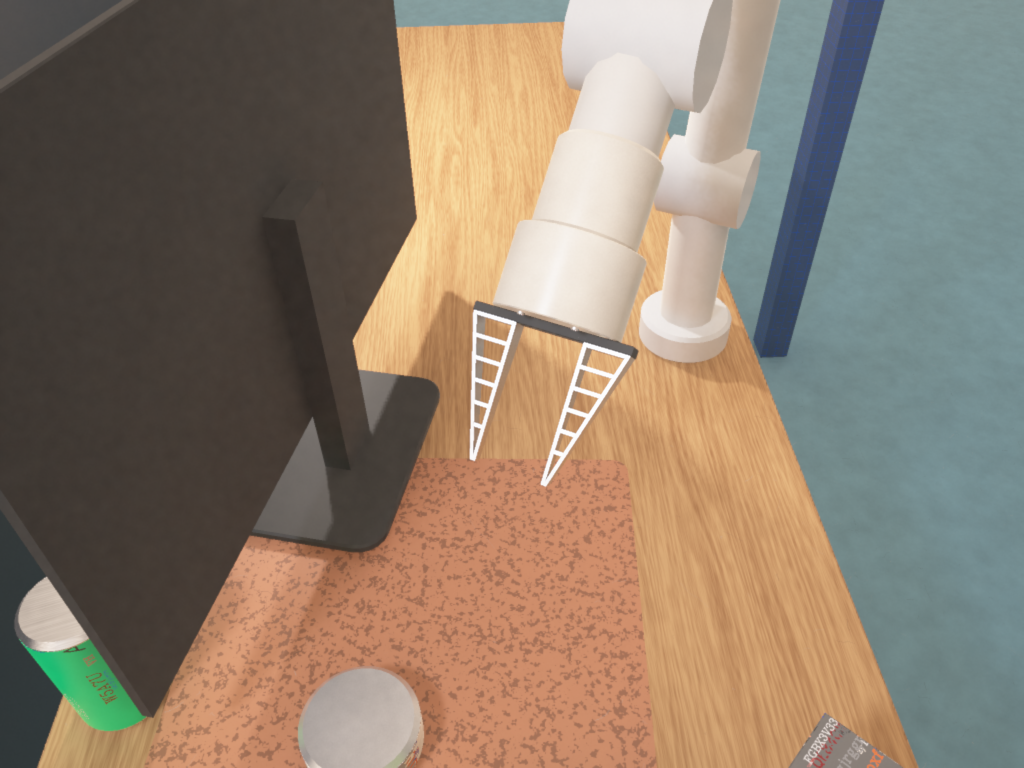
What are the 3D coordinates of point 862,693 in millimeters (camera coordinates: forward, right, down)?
(628, 262, 231)

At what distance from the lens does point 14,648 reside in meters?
1.104

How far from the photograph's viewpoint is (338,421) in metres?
0.740

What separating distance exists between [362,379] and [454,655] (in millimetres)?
327

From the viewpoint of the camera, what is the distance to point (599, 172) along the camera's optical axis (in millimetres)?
471

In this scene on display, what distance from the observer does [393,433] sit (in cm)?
81.7

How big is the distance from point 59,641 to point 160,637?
62 mm

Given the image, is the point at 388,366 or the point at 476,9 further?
the point at 476,9

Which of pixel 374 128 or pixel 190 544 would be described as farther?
pixel 374 128

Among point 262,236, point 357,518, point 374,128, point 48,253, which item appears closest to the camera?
point 48,253

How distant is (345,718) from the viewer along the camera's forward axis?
584 mm

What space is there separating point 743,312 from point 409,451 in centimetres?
179.0

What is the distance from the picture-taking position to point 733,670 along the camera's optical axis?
2.111 ft

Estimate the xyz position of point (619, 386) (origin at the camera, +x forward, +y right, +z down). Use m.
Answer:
(0.876, 0.112, 0.003)

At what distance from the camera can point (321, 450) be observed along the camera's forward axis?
772mm

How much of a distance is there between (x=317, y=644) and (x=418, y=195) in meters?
0.684

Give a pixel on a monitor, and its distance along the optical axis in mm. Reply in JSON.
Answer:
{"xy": [199, 305], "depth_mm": 538}

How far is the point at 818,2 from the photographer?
13.767ft
